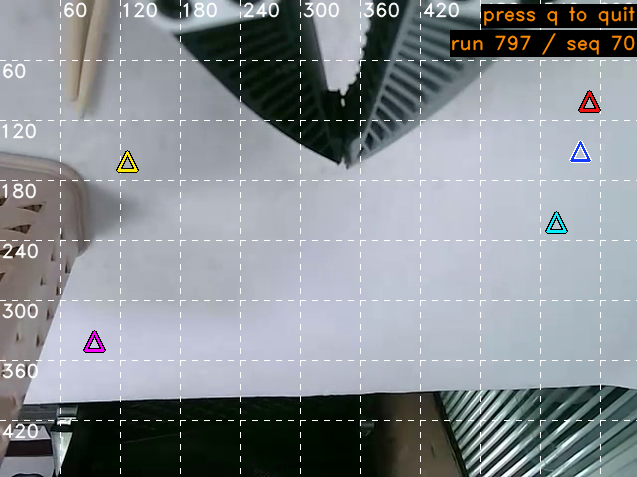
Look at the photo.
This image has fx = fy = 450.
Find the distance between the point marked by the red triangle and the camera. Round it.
0.28 meters.

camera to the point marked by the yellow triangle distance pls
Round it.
0.25 meters.

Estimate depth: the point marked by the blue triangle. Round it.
0.30 meters.

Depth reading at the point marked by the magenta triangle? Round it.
0.36 meters.

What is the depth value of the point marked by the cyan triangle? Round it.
0.35 meters.

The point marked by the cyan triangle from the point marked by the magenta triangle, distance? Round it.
0.37 meters.

